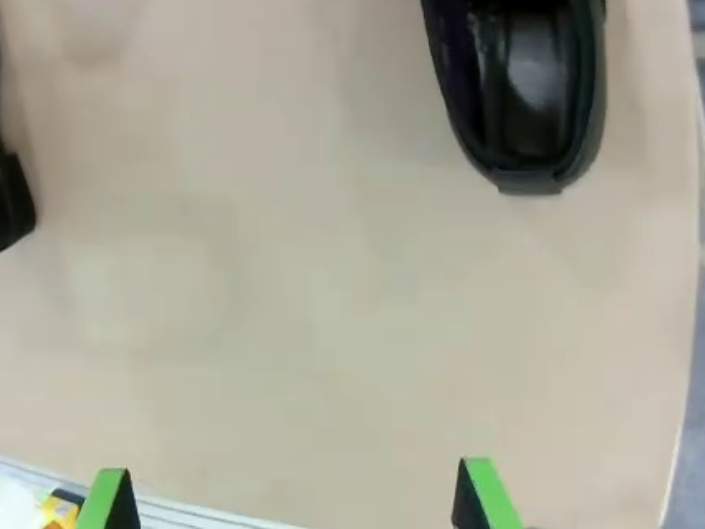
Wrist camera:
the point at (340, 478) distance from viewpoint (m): 0.464
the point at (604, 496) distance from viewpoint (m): 0.384
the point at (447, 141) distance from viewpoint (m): 0.333
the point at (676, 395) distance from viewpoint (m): 0.338
